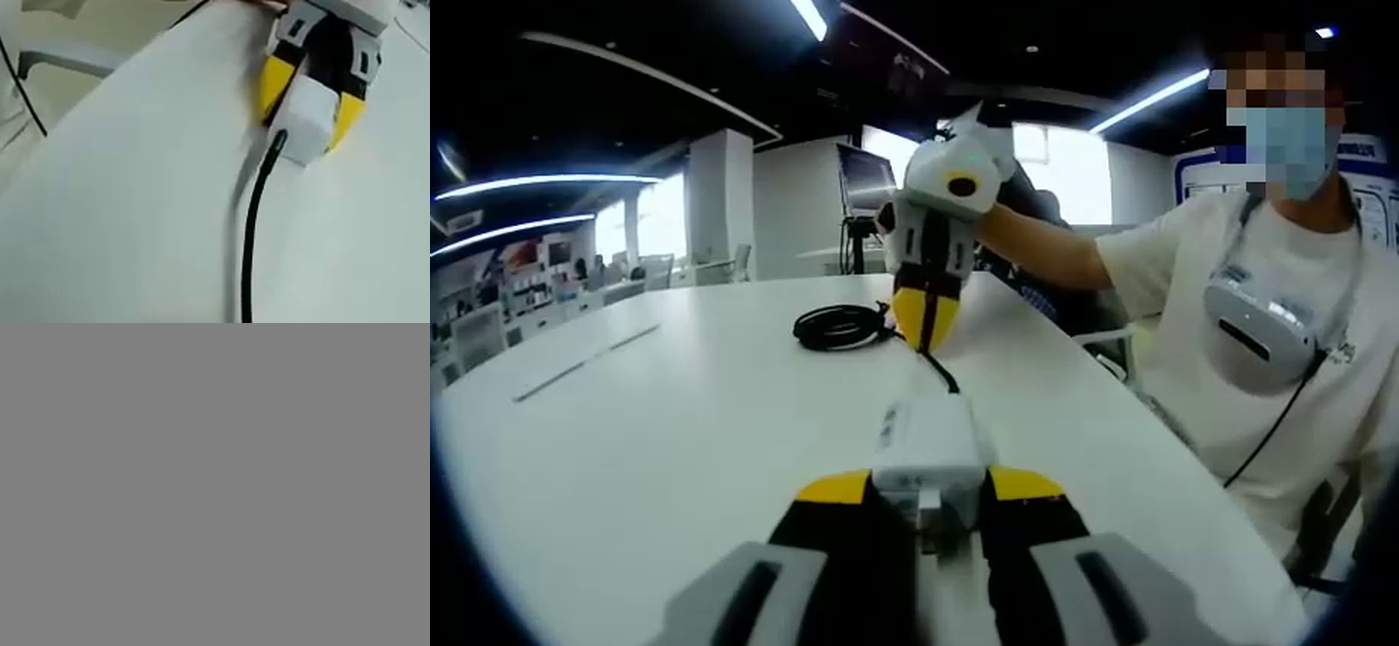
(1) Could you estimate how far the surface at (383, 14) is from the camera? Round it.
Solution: 0.20 m
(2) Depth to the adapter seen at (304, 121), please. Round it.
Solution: 0.18 m
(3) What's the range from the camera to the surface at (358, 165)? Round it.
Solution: 0.21 m
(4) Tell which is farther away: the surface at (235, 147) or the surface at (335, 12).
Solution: The surface at (335, 12)
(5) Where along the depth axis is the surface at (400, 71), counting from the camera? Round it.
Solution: 0.37 m
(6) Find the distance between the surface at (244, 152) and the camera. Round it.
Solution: 0.19 m
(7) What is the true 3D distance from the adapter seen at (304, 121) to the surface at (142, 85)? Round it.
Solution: 0.11 m
